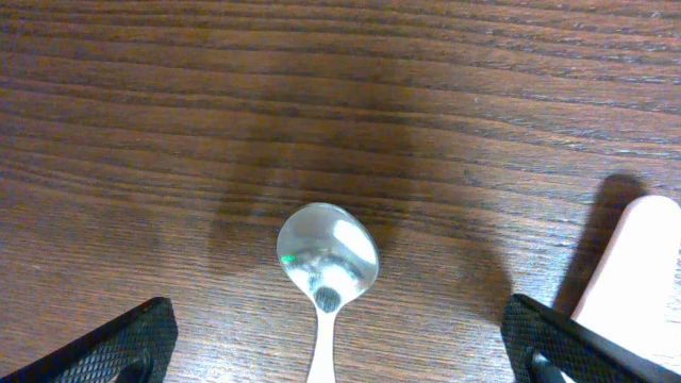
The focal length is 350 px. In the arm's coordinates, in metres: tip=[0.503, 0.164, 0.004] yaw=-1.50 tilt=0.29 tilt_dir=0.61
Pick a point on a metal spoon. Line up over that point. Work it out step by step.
Metal spoon: pixel (327, 251)
Where the gripper would land: (339, 307)
Error right in the image ≈ -0.003 m
Error up in the image ≈ 0.018 m
Image right, in the arm's axes = (cos(yaw), sin(yaw)) = (cos(-1.50), sin(-1.50)) = (0.071, -0.997)
Image up, in the arm's axes = (-sin(yaw), cos(yaw)) = (0.997, 0.071)
Move = error right × image right + error up × image up = -0.003 × (0.071, -0.997) + 0.018 × (0.997, 0.071) = (0.018, 0.004) m
Goal = tip + move = (0.503, 0.164) + (0.018, 0.004) = (0.521, 0.168) m
Length of the move = √(0.018² + 0.004²) = 0.018 m
Lined up to begin with (within 0.02 m)? 0.018 < 0.02, so yes
